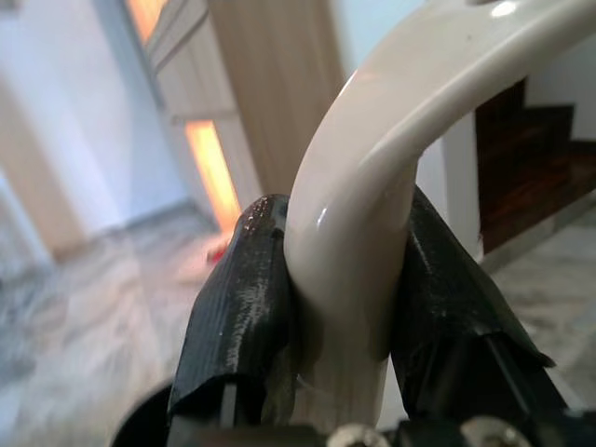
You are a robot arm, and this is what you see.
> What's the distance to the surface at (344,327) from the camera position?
6.8 cm
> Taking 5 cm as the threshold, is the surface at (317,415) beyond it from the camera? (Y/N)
Y
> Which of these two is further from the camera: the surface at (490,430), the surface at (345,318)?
the surface at (490,430)
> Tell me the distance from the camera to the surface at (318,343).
7.1 cm
